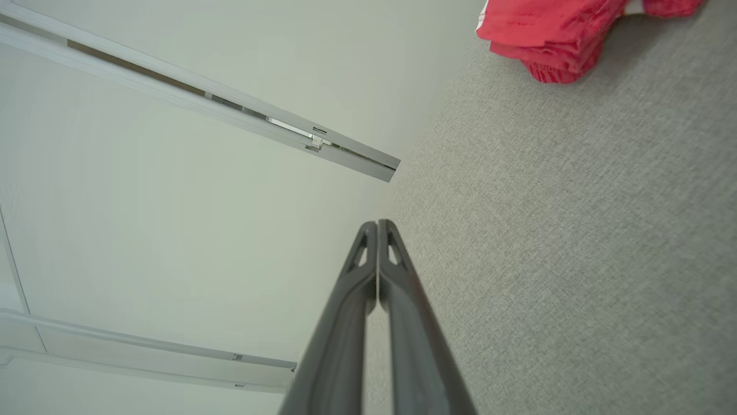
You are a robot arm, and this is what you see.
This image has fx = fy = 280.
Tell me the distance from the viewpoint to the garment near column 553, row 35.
148 millimetres
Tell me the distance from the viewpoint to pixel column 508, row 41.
185 millimetres
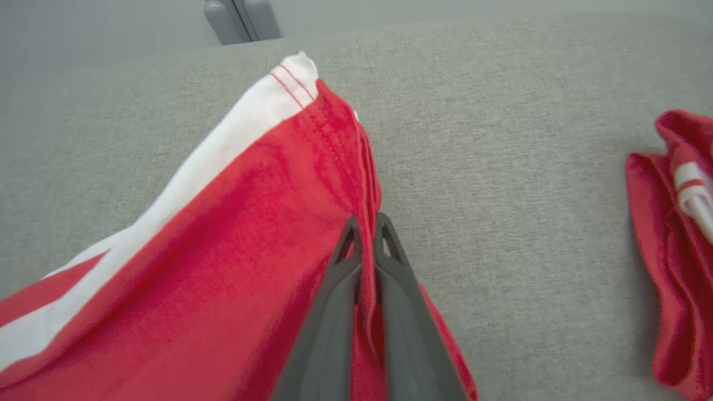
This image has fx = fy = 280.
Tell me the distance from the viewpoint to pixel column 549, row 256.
139 millimetres
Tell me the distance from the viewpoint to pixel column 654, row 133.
163 millimetres
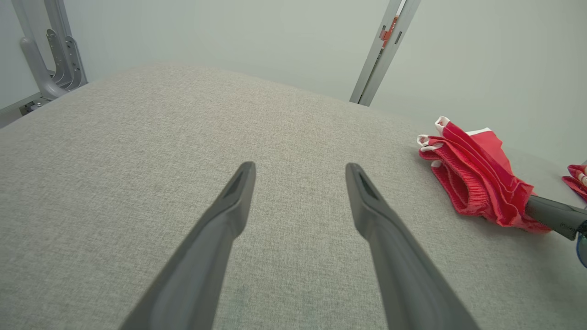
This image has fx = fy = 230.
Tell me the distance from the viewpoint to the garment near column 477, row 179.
244 millimetres
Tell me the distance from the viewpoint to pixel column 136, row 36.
722 millimetres
